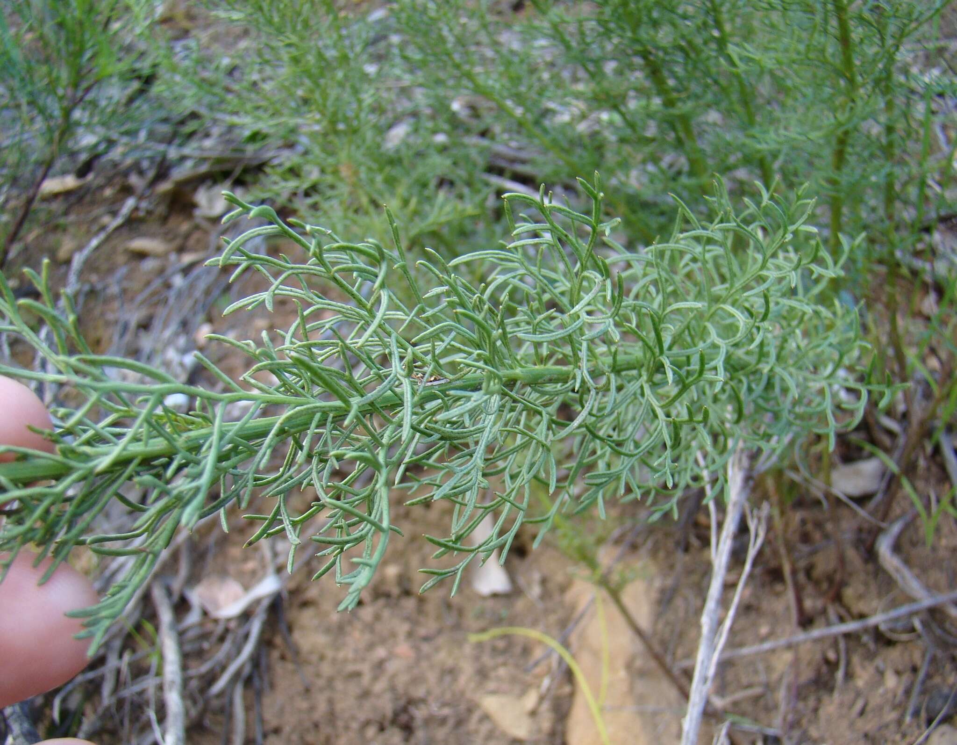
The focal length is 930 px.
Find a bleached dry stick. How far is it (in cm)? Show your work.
Location: (716, 595)
Edges: (687, 744), (742, 451)
Size in the image = √((742 − 687)² + (744 − 451)²) = 298 px
True size ≈ 13.3 cm
Depth = focal length × true size ÷ size in the image = 930 × 13.3 ÷ 298 = 41.5 cm
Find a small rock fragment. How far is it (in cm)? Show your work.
Location: (491, 568)
Edges: (482, 519), (494, 594)
Size in the image = √((494 − 482)² + (594 − 519)²) = 76 px
True size ≈ 4.4 cm
Depth = focal length × true size ÷ size in the image = 930 × 4.4 ÷ 76 = 53.8 cm
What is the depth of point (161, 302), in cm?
63.8
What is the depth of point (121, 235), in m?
0.67
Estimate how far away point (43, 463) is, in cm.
26.9
